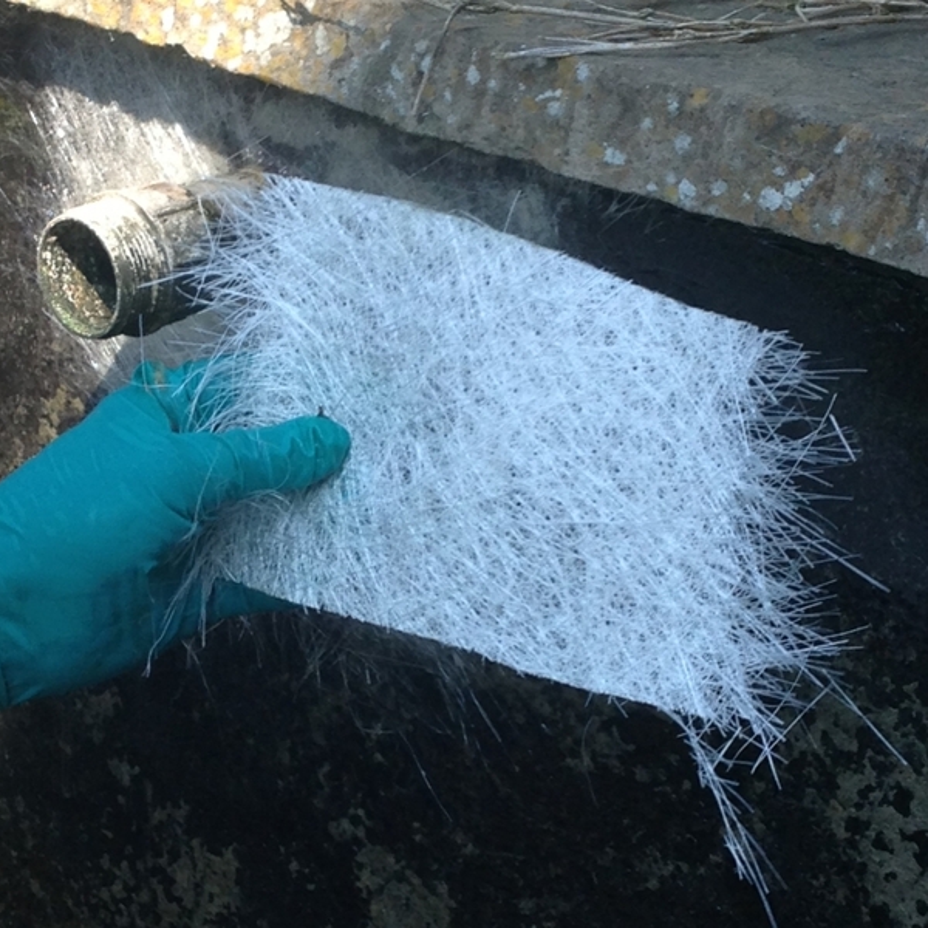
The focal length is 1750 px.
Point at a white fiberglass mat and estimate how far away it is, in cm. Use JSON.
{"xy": [528, 458], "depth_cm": 66.1}
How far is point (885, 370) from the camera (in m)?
0.625
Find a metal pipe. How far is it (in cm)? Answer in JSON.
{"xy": [132, 255], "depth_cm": 70.1}
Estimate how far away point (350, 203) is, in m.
0.708
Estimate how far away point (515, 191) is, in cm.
68.7
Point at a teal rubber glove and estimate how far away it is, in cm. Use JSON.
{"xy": [104, 542], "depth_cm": 69.6}
